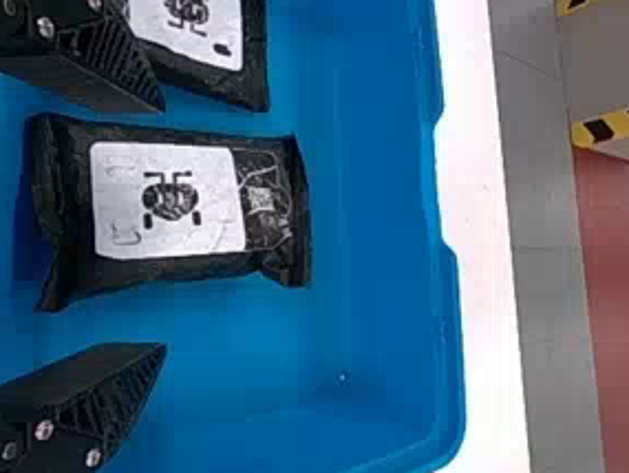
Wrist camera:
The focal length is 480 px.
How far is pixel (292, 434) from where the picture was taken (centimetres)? 25.5 cm.
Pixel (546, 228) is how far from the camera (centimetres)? 191.2 cm.
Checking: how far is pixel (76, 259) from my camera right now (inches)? 8.0 in.
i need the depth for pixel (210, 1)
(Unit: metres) 0.258 m.
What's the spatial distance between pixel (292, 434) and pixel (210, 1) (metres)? 0.236 m.
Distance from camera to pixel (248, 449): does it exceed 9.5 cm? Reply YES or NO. YES.
